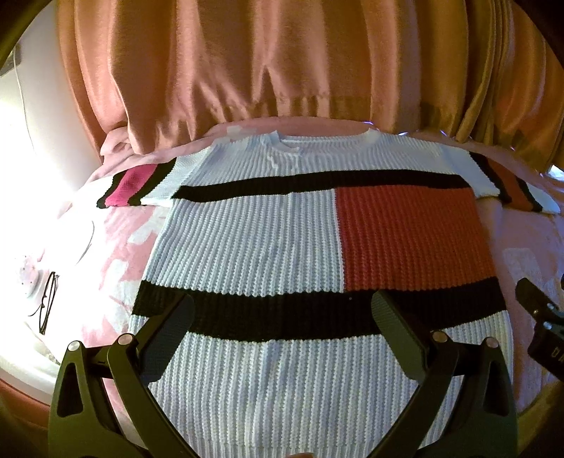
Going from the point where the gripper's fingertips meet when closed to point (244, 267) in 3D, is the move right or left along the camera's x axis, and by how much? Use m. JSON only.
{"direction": "left", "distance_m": 0.039}

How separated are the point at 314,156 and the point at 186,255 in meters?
0.264

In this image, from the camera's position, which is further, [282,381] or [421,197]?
[421,197]

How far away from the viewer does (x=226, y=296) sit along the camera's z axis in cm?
20.5

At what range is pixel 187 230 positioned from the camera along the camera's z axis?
270 millimetres

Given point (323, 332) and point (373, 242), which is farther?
point (373, 242)

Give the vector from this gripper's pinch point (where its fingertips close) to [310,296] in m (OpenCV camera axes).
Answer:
(0.029, 0.028, 0.067)

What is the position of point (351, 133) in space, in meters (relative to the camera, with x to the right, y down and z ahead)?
(0.157, -0.215, 0.426)

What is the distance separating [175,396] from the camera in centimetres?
13.6

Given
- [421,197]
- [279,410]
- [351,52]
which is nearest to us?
[279,410]

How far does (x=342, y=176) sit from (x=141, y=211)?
0.340m

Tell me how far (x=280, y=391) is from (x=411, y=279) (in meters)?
0.165

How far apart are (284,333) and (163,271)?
0.159m

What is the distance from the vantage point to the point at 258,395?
139 millimetres

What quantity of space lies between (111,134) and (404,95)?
0.765 m

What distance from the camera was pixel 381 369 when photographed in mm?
140

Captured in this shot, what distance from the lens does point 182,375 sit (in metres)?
0.151

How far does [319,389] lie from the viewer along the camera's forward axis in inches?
5.41

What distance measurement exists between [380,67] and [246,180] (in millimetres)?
397

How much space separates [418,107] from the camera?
379 mm

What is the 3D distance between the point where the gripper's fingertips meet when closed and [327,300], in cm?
8.2

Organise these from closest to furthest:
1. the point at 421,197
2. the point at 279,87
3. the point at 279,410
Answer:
the point at 279,410 < the point at 421,197 < the point at 279,87

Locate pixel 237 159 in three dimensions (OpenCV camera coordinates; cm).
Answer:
(-8.0, -13.2, 38.0)

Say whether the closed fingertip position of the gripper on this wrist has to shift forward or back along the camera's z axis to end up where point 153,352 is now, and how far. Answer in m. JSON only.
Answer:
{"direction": "back", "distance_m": 0.068}

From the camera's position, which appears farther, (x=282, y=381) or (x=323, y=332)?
(x=323, y=332)

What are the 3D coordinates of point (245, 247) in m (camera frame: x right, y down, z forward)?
(-0.040, 0.019, 0.242)

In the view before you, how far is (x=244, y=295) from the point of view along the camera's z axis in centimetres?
20.5
